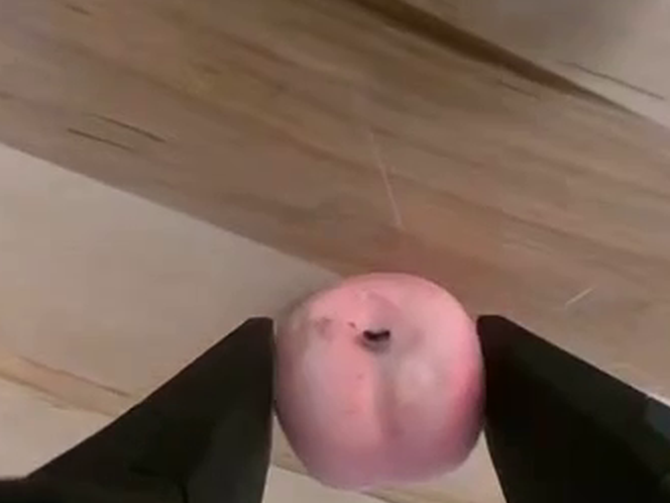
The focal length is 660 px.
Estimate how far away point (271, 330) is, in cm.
10.1
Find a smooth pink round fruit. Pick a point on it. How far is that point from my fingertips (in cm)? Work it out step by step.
Where the fingertips would meet: pixel (385, 344), depth ≈ 10.9 cm
Smooth pink round fruit: pixel (378, 392), depth ≈ 8.9 cm
Forward = object depth - fingertip depth = 8.9 - 10.9 = -2.0 cm
Right of the fingertips ≈ -0.3 cm
Down from the fingertips ≈ 0.3 cm
Distance = √(forward² + right² + down²) = √((-2.0)² + (-0.3)² + 0.3²) = 2.0 cm
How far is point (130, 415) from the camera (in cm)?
7.1
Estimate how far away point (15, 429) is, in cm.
13.0
